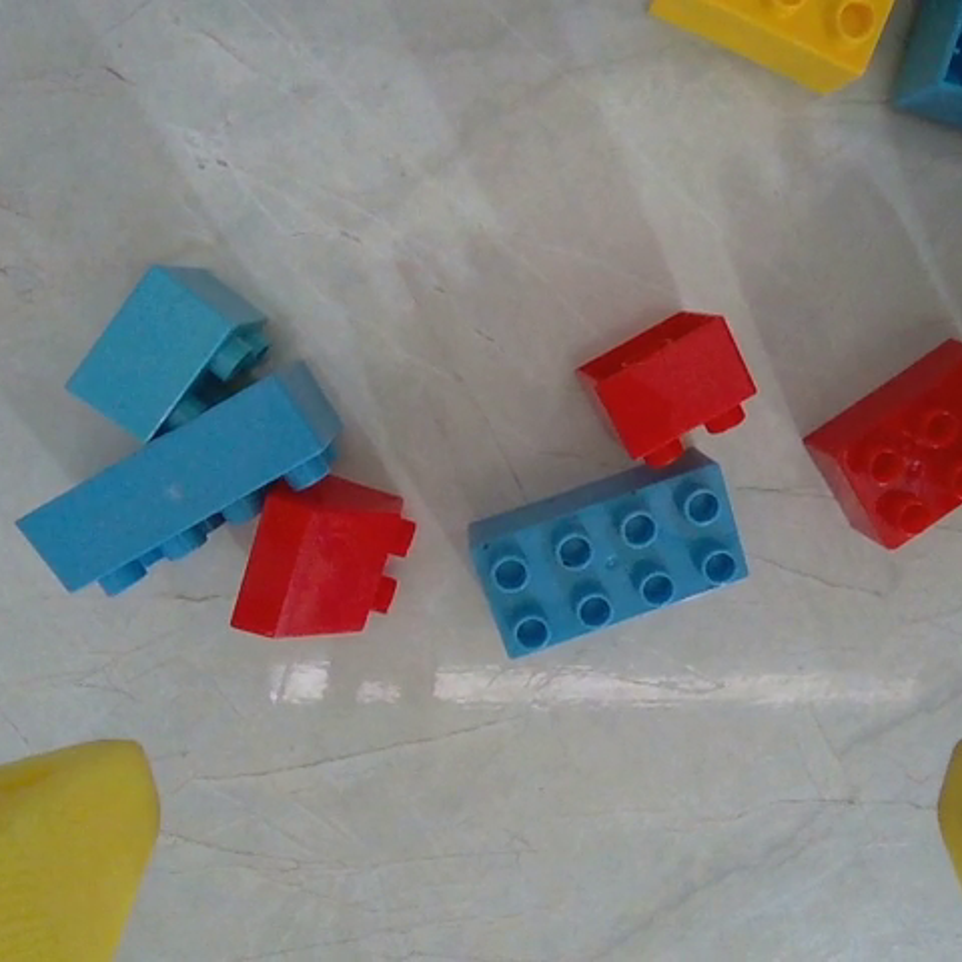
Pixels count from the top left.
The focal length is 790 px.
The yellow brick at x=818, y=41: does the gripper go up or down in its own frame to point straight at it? It's up in the gripper's frame.
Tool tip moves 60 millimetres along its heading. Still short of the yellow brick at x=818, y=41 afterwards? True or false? True.
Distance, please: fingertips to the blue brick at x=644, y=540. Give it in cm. roughly 10.0 centimetres
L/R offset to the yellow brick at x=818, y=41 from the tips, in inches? Best guess: 2.3 inches right.
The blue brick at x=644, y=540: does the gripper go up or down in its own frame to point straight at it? It's down in the gripper's frame.
